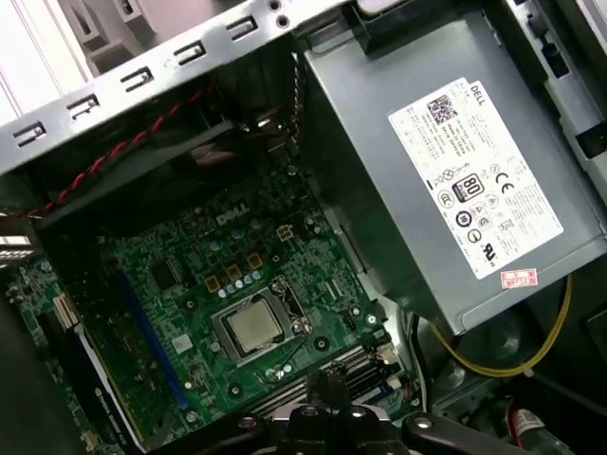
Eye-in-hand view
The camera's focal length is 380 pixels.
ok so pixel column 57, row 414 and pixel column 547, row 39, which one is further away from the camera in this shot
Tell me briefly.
Pixel column 57, row 414 is further away.
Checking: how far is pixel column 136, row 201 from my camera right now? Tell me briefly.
Somewhere near 19.2 cm.
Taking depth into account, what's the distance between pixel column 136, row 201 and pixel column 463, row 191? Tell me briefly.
Looks like 15.6 cm.
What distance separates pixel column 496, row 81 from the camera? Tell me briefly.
Approximately 15.7 cm.
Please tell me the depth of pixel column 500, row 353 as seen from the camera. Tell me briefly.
Close to 30.5 cm.
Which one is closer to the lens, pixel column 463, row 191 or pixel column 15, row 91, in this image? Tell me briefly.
It looks like pixel column 463, row 191 is nearer.
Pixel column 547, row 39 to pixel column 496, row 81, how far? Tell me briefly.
2.3 cm or so.
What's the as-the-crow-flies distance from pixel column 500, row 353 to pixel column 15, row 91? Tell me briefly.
Best guess: 45.9 cm.
